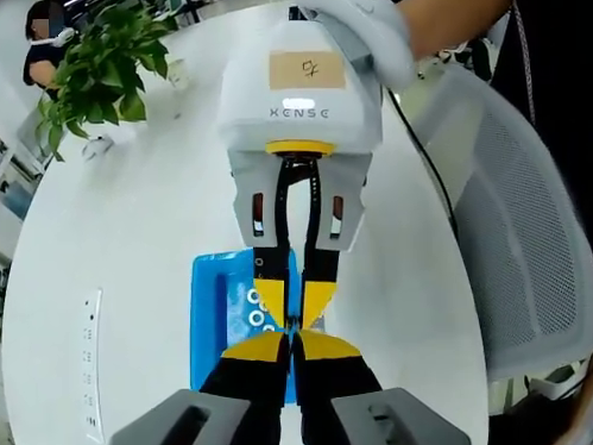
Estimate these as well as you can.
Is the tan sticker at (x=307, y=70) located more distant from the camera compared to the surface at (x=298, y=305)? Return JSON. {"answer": false}
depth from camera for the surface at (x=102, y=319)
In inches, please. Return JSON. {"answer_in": 11.9}
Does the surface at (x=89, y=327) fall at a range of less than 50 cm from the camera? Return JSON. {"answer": true}
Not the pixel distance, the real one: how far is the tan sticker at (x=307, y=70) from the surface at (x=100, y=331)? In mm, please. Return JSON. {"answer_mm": 458}
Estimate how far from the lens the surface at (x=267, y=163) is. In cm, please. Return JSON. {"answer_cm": 14.3}
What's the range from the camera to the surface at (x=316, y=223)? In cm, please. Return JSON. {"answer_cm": 15.8}
